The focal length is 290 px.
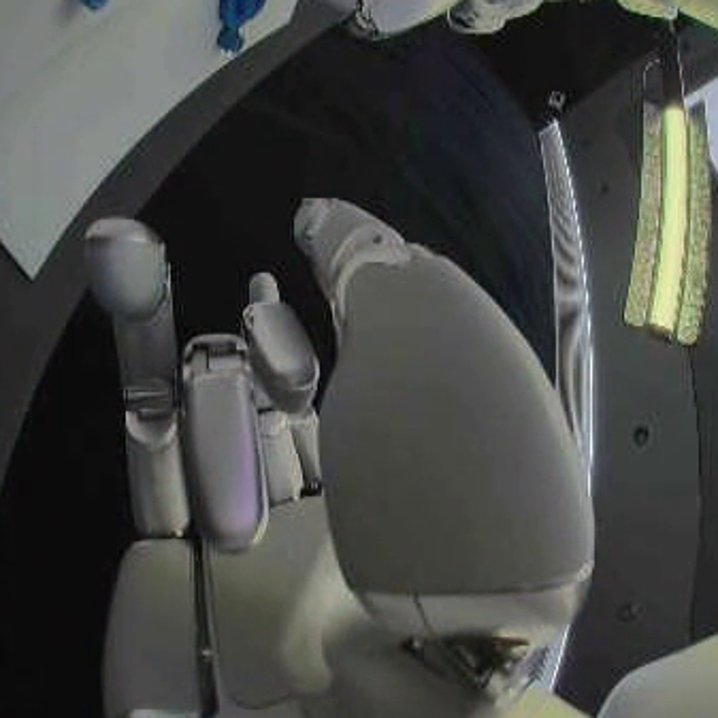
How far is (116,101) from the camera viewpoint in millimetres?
117

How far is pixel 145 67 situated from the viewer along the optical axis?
0.12 meters

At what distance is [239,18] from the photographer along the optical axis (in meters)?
0.16

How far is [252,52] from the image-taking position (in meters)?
0.27

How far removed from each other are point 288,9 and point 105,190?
29.1 cm

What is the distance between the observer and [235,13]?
159 mm

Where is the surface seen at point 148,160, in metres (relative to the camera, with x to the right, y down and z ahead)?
(-0.212, -0.155, 0.210)

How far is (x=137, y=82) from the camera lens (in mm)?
125

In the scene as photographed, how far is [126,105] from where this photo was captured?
5.11 inches

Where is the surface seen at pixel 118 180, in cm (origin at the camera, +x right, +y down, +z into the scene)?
(-21.8, -12.4, 18.1)

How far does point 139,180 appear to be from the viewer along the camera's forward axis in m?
0.21

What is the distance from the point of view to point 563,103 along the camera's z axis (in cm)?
205.3

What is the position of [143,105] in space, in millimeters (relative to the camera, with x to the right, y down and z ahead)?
(-169, -155, 148)
